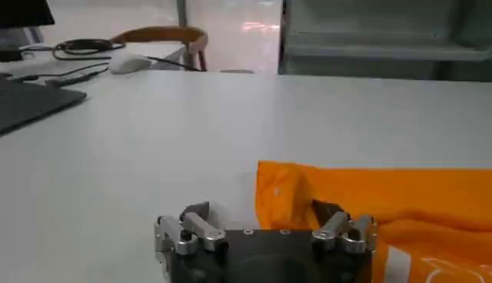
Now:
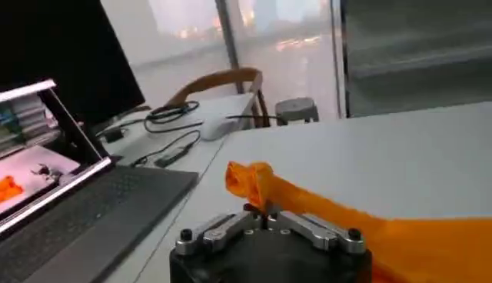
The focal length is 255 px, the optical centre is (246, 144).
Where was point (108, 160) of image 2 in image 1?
out of view
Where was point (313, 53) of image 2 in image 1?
[262, 27]
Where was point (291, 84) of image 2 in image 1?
[237, 56]
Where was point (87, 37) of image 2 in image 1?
out of view
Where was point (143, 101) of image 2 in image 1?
[52, 22]
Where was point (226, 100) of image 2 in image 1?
[155, 46]
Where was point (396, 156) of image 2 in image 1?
[281, 102]
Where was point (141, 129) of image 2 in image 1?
[48, 56]
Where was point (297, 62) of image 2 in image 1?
[245, 34]
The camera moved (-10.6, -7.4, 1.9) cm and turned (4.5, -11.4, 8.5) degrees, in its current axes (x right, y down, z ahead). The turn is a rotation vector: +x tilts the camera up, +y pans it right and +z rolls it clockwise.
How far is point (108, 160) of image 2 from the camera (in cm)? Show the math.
Match in image 1: out of view, so can't triangulate
Depth ≈ 57.9 cm
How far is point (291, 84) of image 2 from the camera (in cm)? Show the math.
Match in image 1: (237, 56)
Lens distortion: small
Corrected for the turn = (237, 56) rotated by (-4.5, 11.4, -8.5) degrees = (276, 76)
Shift in x = 276 − 291 = -15 px
Pixels from centre = 276 − 246 = 30 px
Depth = (focal length × move right − pixels from centre × move ahead) ÷ shift = (255 × (-10.6) − 30 × 1.9) ÷ (-15) = (-2703 − 57) ÷ (-15) = -2760 ÷ (-15) = 184.0 cm
